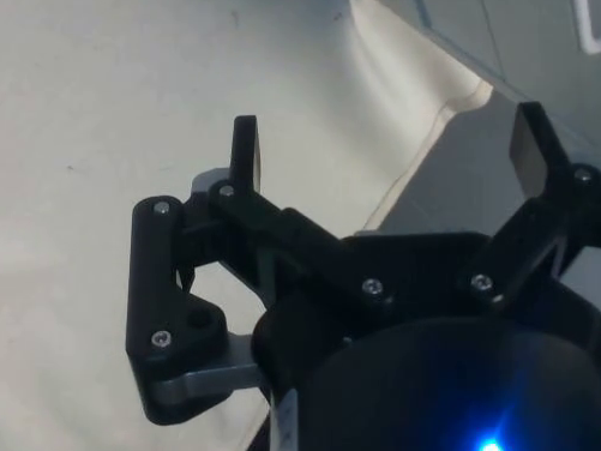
**What is the depth value of the spot at pixel (115, 116)? Measure in inches.**
20.8

**How far is the spot at pixel (83, 240) from me, looking through this camera? Measure in inches.**
23.0

**What's the depth to the spot at pixel (137, 20)? Measure in inches.**
19.4

